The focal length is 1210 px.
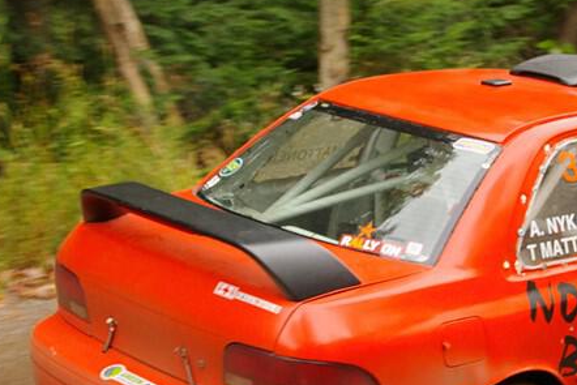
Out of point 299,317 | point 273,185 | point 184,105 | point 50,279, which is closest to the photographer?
point 299,317

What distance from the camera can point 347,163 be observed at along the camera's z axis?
4793mm

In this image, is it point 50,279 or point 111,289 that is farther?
point 50,279

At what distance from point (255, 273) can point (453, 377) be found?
745 millimetres

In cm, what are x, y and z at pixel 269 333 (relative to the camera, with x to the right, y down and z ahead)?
(-6, 45, 382)

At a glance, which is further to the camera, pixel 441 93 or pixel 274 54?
pixel 274 54

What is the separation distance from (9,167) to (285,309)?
4.93 m

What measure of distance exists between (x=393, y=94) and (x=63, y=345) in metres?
1.69

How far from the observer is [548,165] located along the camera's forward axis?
4480 millimetres

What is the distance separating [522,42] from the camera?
1334 centimetres

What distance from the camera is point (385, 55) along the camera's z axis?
448 inches

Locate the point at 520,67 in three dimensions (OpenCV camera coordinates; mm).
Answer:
(1081, -586, 5586)

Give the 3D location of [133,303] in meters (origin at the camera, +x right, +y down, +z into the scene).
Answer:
(-0.55, 0.39, 4.33)

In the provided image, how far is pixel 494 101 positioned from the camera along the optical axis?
4.87 meters

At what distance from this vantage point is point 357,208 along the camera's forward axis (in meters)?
4.55

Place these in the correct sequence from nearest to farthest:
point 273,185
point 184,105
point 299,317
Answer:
1. point 299,317
2. point 273,185
3. point 184,105

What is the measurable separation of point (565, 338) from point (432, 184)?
2.44 ft

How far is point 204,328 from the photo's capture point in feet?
13.2

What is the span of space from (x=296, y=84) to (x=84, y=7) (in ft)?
7.08

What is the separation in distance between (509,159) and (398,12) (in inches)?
282

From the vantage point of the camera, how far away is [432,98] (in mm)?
4975

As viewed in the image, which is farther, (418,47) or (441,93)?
(418,47)

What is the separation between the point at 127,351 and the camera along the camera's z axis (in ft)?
14.4
